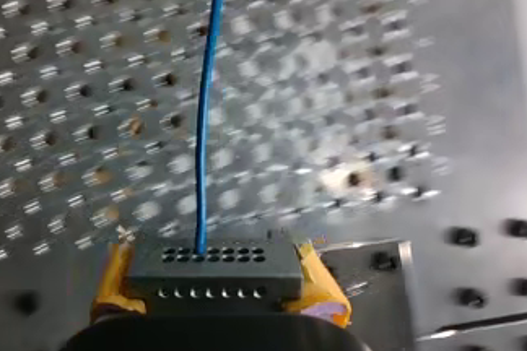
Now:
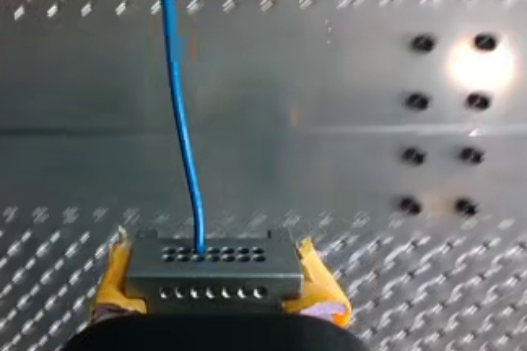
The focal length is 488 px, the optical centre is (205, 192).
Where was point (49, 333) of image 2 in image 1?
out of view
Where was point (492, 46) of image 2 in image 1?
[30, 309]
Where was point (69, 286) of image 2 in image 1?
out of view
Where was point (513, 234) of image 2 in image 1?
out of view
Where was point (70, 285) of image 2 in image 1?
out of view
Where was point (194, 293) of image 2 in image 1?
moved
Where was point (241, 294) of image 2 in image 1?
moved
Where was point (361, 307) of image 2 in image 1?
out of view
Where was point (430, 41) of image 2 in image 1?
out of view
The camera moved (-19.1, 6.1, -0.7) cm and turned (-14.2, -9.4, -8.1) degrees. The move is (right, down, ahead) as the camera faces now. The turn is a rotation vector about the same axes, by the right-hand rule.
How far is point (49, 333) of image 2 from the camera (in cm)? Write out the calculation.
In image 1: out of view, so can't triangulate
Depth: about 34.4 cm
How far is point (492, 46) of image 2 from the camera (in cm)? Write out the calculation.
In image 1: (30, 309)
Lens distortion: small
Corrected for the turn = (30, 309) rotated by (14.2, 9.4, 8.1) degrees = (114, 165)
Shift in x = 114 - 492 = -378 px
Pixels from centre = 114 - 205 = -91 px
Depth = (focal length * move right - pixels from centre * move ahead) / shift = (488 * (-19.1) - (-91) * (-0.7)) / (-378) = (-9320.8 - 63.7) / (-378) = -9384.5 / (-378) = 24.8 cm
